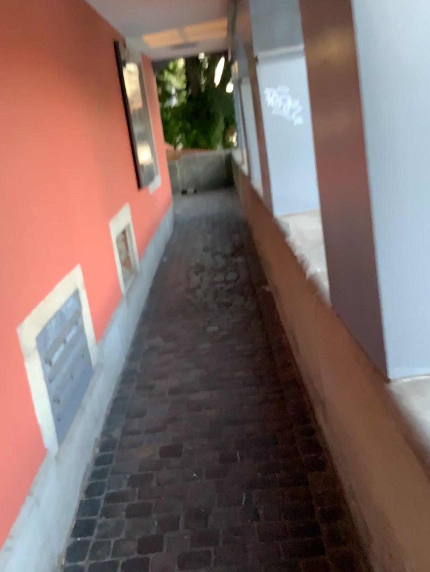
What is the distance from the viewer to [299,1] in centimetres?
147

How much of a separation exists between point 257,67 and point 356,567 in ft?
9.08

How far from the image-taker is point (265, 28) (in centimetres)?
290

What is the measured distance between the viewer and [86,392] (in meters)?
2.55

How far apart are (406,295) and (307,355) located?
1622mm

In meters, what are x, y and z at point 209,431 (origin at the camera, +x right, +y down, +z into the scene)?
(-0.02, 0.64, 2.48)

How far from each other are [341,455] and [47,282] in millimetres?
1261

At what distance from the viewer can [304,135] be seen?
3261 mm

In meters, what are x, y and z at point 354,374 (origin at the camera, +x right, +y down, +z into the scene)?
(0.38, 0.24, 1.56)

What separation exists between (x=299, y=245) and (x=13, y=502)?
1807 mm

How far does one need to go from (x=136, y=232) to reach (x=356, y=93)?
3.69 m

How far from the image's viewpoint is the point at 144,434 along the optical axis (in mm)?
2521

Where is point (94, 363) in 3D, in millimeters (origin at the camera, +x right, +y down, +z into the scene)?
(-591, 381, 2762)

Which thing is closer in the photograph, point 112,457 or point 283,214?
point 112,457

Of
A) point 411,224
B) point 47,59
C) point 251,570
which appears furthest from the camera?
point 47,59

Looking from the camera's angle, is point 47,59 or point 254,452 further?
point 47,59

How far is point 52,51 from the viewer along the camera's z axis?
8.62 feet

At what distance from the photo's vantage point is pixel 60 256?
2.37 meters

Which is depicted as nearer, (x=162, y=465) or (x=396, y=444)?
(x=396, y=444)

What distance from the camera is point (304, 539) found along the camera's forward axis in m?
1.82

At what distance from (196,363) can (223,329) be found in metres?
0.49

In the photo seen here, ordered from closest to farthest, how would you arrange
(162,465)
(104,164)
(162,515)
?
1. (162,515)
2. (162,465)
3. (104,164)

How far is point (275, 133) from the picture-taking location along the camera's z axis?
11.0 feet
